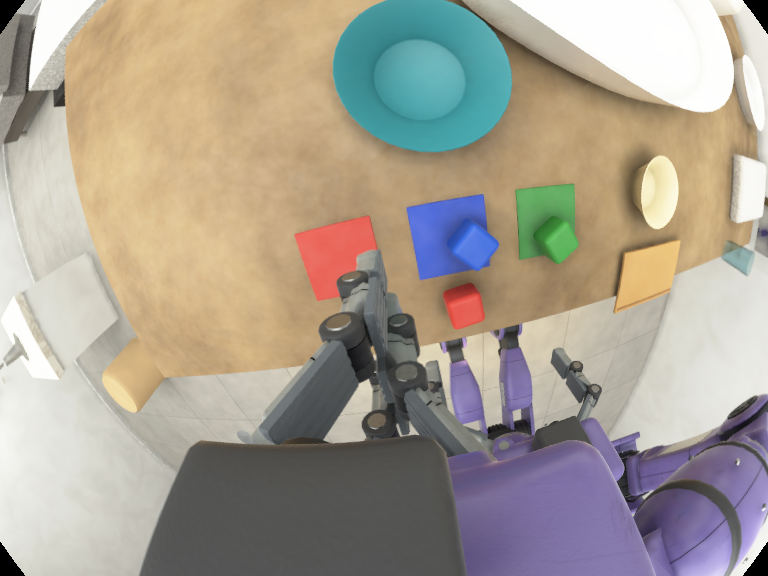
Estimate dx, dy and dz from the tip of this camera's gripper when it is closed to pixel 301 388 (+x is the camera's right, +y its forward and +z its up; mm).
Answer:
(-22, -88, -7)

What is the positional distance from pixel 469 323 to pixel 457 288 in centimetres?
5.5

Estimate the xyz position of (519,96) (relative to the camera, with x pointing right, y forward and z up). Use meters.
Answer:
(0.186, 0.285, 0.263)

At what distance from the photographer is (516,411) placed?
1.86 metres

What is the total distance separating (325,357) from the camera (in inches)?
2.96

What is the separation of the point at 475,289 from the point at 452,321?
0.187 ft

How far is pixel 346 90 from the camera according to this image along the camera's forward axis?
0.25 meters

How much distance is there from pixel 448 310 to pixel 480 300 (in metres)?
0.05

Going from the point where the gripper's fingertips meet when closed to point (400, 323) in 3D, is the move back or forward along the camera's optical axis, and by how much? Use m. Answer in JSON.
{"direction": "back", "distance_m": 0.025}

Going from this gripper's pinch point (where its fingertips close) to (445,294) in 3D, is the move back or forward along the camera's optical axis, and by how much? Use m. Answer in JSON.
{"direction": "forward", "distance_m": 0.248}

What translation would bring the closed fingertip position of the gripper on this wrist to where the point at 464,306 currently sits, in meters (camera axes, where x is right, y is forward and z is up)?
(0.111, 0.224, -0.007)

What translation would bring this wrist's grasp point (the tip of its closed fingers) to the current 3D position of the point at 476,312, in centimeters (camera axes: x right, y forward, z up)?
(13.1, 22.9, -1.7)

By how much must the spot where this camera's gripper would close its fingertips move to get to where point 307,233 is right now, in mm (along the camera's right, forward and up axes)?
(-108, 217, 94)

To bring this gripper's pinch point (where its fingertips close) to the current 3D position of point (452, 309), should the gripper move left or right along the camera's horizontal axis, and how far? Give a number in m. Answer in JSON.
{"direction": "right", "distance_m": 0.095}

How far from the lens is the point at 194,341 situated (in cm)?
46.1

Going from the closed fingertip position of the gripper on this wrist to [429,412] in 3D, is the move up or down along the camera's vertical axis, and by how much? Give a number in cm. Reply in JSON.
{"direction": "down", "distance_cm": 2.1}

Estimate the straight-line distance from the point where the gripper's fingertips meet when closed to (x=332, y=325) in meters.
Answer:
0.07

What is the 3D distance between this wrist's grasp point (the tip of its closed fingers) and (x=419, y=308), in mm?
282

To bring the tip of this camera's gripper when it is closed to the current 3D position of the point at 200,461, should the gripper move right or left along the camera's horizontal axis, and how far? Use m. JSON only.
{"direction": "left", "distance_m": 0.022}

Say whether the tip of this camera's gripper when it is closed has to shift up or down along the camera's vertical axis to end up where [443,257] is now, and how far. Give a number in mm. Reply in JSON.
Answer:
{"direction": "up", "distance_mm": 62}
